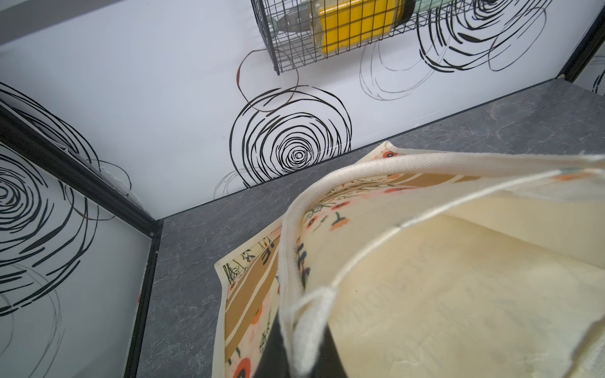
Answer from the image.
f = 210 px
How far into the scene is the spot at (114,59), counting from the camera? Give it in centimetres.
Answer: 34.4
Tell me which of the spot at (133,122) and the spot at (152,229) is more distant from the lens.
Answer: spot at (152,229)
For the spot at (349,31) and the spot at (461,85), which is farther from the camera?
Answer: spot at (461,85)
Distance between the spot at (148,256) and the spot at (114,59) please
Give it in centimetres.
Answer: 42.1
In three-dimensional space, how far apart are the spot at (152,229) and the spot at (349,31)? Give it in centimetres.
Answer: 61.6
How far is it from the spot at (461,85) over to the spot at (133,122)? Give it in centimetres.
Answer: 75.7
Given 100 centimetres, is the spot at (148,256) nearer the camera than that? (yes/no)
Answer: Yes.
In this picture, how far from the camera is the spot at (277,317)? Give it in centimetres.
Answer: 8.2
